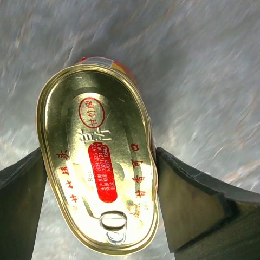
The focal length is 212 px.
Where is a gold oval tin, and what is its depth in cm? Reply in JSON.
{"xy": [98, 163], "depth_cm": 13.6}
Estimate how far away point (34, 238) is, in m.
0.116
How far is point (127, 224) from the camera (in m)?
0.147
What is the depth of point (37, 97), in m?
0.166
